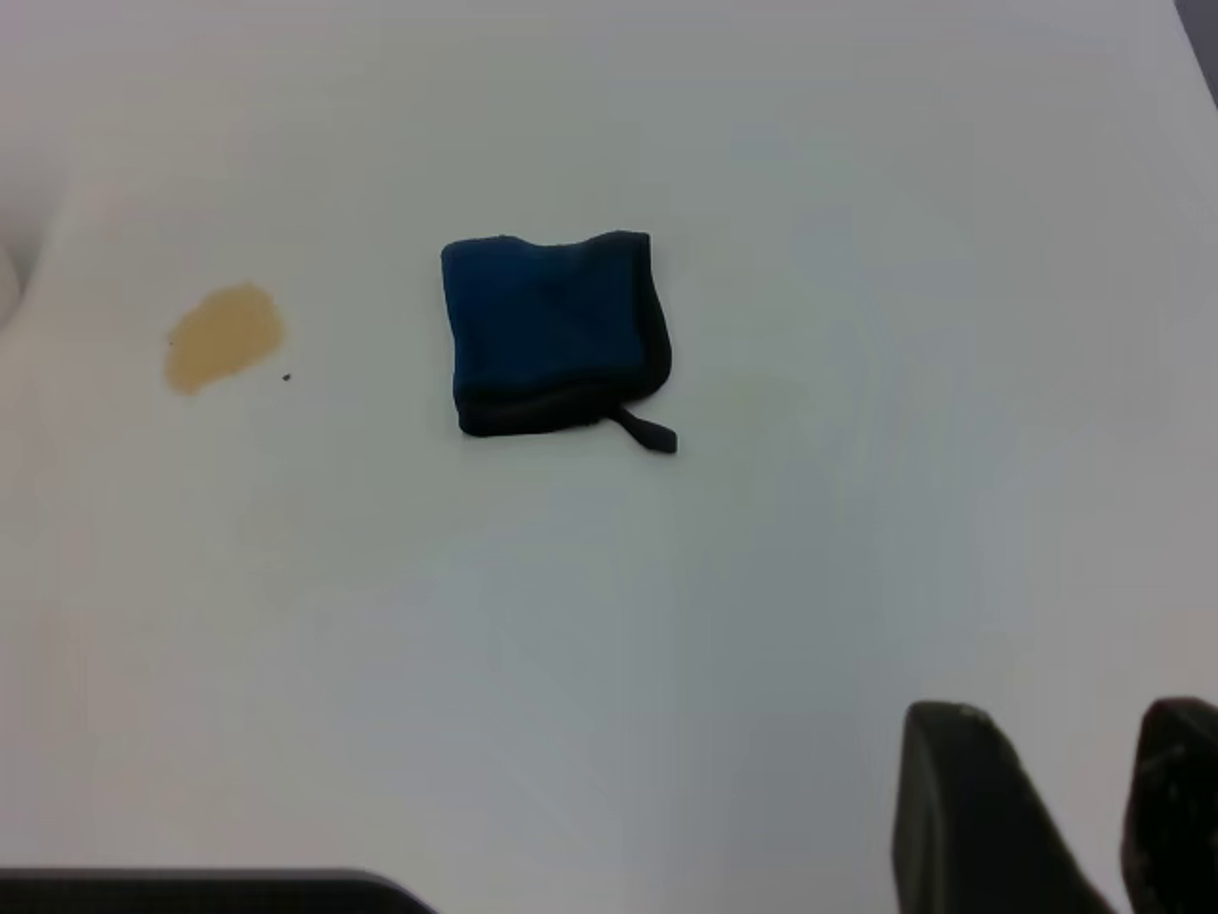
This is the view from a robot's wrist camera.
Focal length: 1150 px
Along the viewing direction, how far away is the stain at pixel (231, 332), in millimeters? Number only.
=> 606
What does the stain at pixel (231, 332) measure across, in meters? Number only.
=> 0.061
